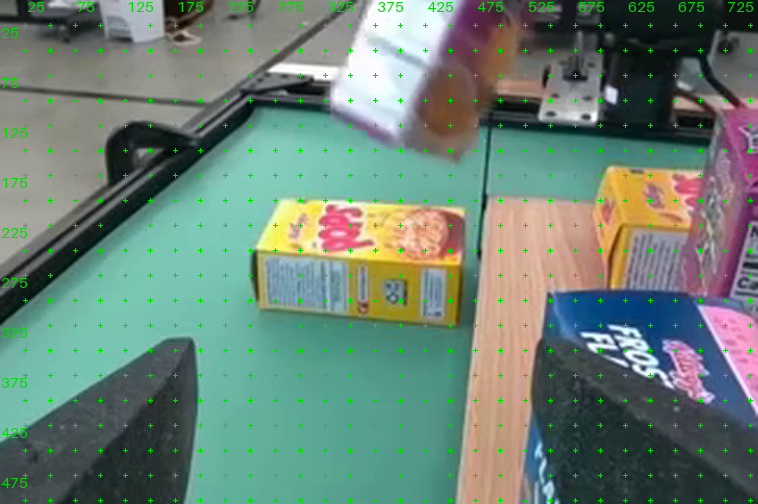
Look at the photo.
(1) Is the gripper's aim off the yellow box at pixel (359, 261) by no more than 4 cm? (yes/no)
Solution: No
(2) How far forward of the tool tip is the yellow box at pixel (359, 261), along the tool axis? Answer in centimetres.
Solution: Around 30.3 cm
